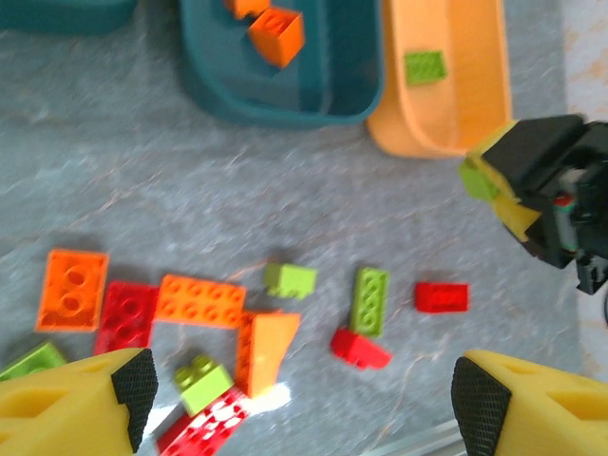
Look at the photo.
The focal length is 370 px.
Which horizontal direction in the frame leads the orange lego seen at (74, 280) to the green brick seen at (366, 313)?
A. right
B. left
A
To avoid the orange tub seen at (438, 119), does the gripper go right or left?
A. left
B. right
A
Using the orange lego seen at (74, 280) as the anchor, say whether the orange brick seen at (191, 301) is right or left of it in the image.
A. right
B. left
A
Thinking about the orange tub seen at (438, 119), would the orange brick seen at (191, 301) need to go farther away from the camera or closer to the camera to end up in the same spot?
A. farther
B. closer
A
